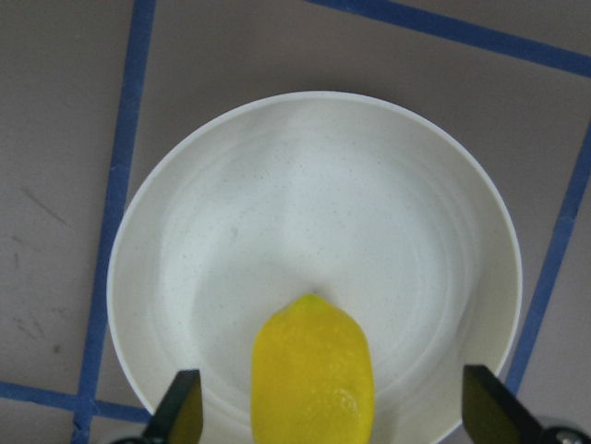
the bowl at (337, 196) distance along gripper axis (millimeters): 65
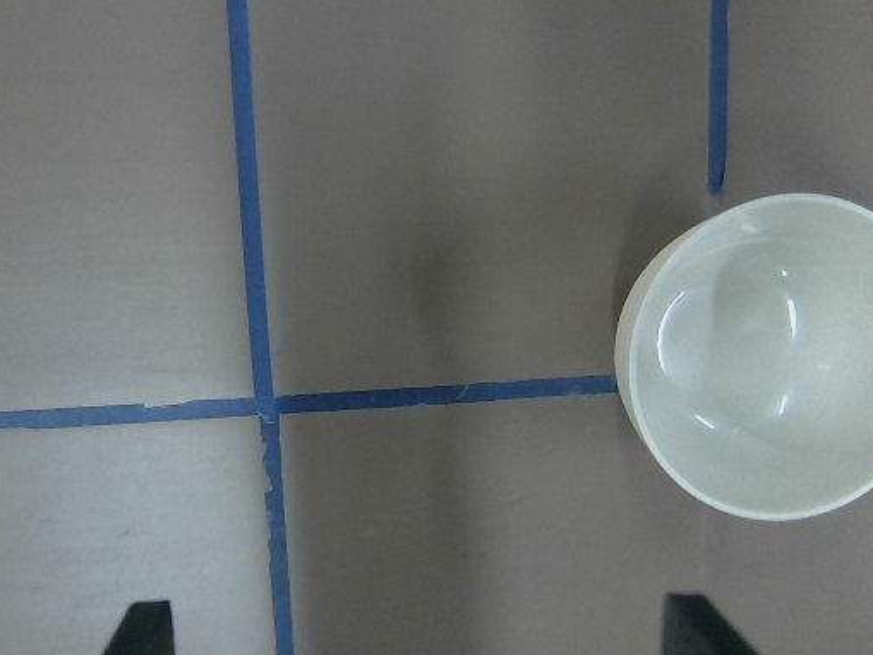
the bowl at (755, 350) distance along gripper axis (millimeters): 270
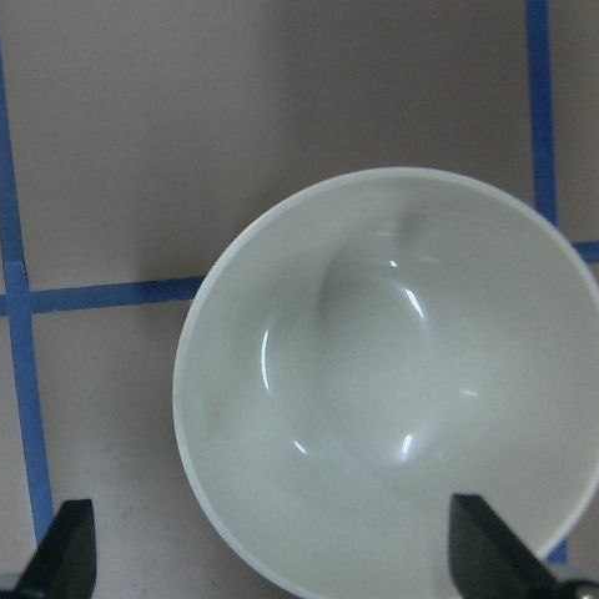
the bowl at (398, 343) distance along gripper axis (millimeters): 106
